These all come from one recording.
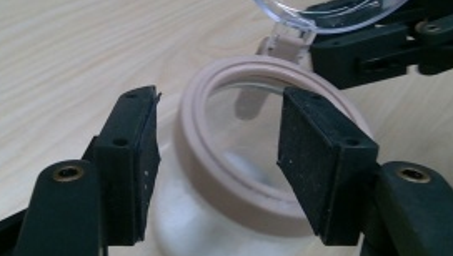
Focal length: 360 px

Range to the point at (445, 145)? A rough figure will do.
31 cm
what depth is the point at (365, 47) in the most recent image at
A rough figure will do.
16 cm
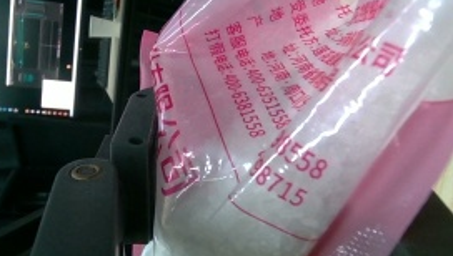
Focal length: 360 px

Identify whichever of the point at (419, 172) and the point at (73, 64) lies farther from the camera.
the point at (73, 64)
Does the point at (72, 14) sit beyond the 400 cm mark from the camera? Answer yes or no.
no
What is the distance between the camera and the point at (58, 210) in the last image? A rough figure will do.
6 cm
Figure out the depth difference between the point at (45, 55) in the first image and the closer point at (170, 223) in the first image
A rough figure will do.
9 cm
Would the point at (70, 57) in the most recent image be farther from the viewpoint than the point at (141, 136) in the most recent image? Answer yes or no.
yes
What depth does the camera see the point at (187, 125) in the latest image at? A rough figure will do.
9 cm
